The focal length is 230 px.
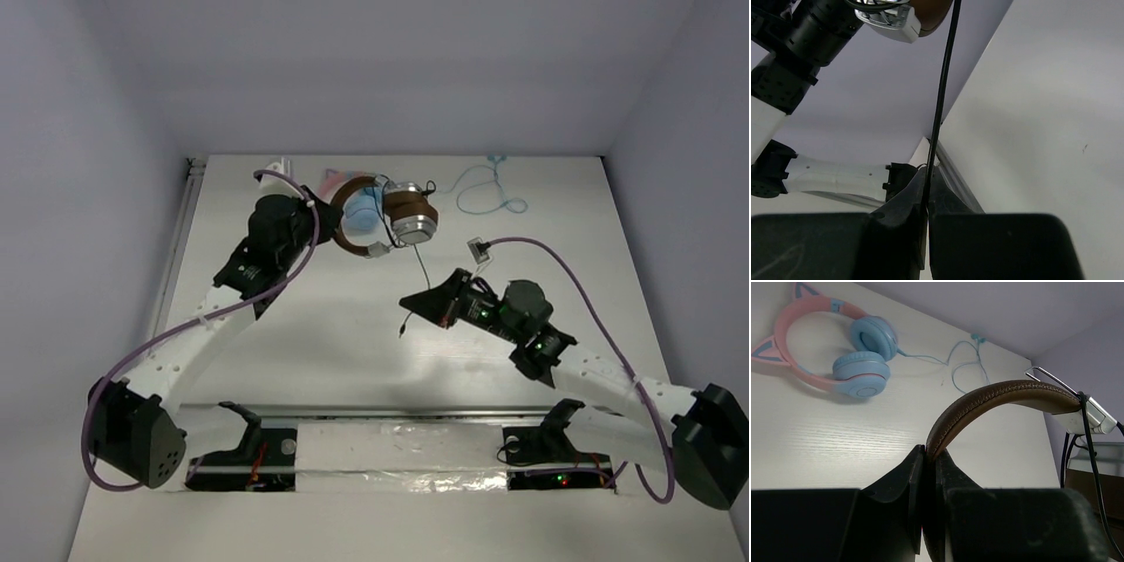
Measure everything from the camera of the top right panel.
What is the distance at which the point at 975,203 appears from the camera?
0.45m

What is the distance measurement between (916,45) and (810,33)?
46.2 cm

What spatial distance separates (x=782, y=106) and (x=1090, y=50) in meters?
0.45

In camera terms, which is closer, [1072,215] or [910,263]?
[910,263]

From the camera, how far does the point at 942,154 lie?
25.17 inches

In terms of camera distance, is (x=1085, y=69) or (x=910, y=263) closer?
(x=910, y=263)

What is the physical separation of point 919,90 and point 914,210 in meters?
0.67

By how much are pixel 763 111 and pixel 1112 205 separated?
43.2 centimetres

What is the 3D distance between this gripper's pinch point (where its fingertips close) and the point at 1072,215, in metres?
0.23

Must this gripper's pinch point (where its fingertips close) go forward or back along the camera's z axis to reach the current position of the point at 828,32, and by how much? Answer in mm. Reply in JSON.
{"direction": "forward", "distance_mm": 86}

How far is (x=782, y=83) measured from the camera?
0.875ft

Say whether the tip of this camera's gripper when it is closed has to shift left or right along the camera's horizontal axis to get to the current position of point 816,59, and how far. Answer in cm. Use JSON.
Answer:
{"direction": "left", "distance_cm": 13.4}

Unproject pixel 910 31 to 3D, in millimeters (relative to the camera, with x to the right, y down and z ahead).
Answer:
(-19, -75, 156)

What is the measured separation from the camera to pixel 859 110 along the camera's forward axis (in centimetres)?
70.3

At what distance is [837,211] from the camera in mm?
820

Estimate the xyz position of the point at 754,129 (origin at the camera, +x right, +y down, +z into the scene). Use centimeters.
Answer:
(-24.5, -1.7, 30.2)

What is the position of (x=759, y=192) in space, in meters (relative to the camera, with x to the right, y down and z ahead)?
(-0.336, 0.095, 0.427)

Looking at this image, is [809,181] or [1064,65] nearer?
[1064,65]

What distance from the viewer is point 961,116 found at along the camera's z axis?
2.049ft

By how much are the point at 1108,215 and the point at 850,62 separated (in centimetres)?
65.7

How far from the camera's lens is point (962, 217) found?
0.109ft

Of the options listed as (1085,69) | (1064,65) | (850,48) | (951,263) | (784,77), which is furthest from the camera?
(850,48)

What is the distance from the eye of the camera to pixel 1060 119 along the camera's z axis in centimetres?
35.1

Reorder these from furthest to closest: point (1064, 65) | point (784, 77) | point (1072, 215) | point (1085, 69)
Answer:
point (1064, 65)
point (1085, 69)
point (1072, 215)
point (784, 77)

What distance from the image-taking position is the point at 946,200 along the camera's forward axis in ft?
0.29

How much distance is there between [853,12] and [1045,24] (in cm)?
39.9

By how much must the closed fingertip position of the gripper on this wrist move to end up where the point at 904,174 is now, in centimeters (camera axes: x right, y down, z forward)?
(-6.6, 5.0, 33.6)
